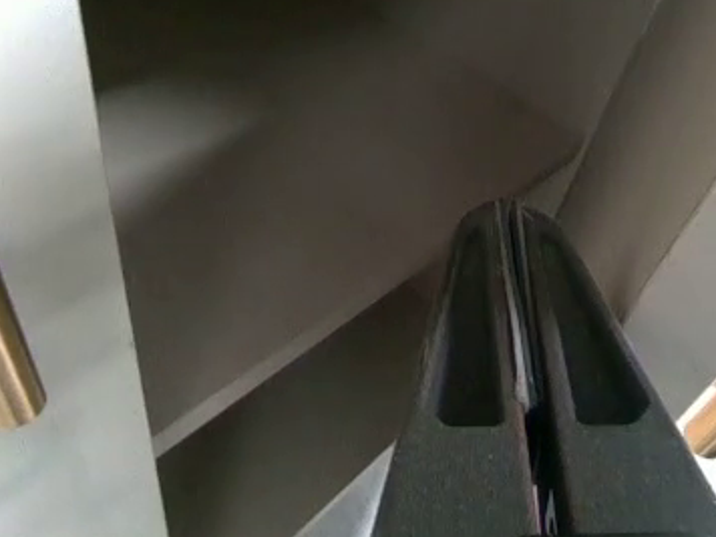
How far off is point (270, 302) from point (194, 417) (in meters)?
0.066

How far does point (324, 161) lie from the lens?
408 millimetres

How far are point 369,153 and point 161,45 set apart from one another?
0.555ft

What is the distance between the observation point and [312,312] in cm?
32.5

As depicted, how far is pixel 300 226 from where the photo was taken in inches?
14.44

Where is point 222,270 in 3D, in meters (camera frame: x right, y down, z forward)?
(-0.065, 0.001, 0.336)

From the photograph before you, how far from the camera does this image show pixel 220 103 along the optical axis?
43.5cm

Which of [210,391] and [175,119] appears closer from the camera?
[210,391]

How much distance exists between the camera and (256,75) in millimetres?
463

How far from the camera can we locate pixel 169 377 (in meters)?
0.293

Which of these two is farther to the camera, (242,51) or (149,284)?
(242,51)

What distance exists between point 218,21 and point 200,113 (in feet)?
0.396

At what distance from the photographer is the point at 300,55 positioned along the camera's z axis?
49.0cm

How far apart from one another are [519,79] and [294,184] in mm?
208

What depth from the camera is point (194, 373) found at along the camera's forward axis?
29.6cm

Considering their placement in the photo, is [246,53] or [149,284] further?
[246,53]

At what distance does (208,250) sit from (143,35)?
0.705ft

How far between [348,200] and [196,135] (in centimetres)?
10.1

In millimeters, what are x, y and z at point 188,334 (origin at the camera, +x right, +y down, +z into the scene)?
(-74, 30, 309)

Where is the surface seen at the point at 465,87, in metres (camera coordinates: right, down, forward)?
(0.083, -0.139, 0.494)

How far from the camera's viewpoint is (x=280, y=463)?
1.792 feet
